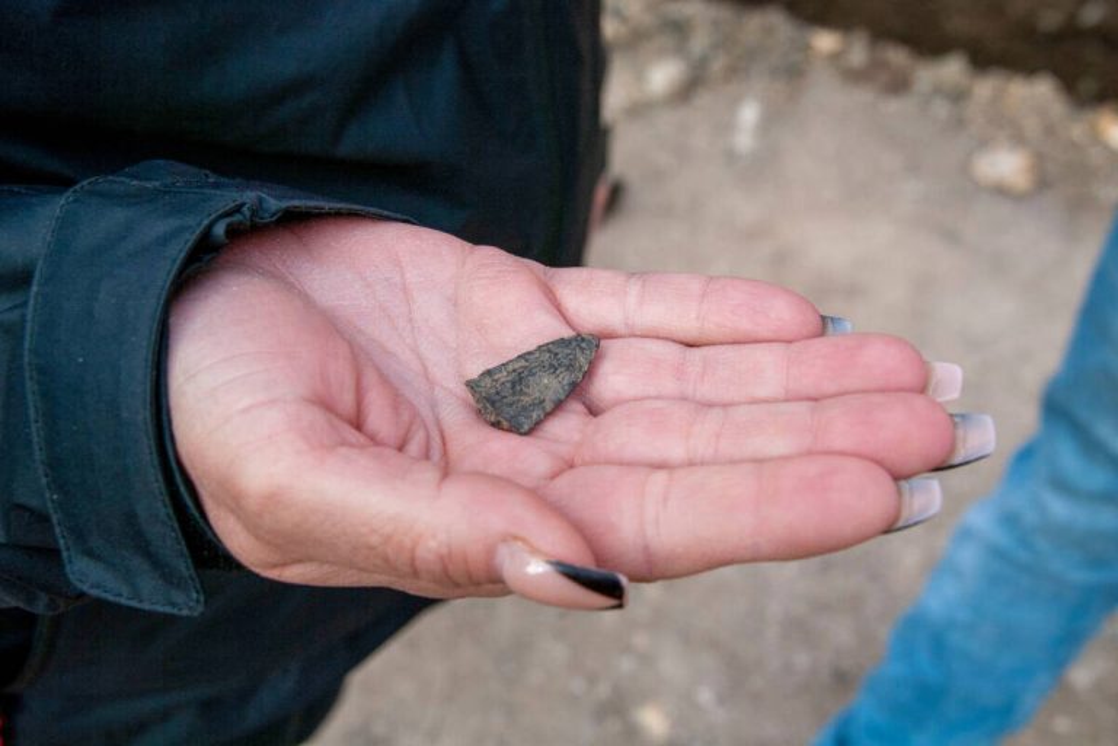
What's the camera's distance to the spot at pixel column 41, row 468? Tell me briefly.
Maybe 37.9 cm.
need distance the light colored stone seen at column 1006, row 169 to the jacket cuff seen at column 123, row 367
Tell me briefly.
66.6 cm
Does the camera see the light colored stone seen at column 1006, row 169 at a greater distance than the jacket cuff?
Yes.
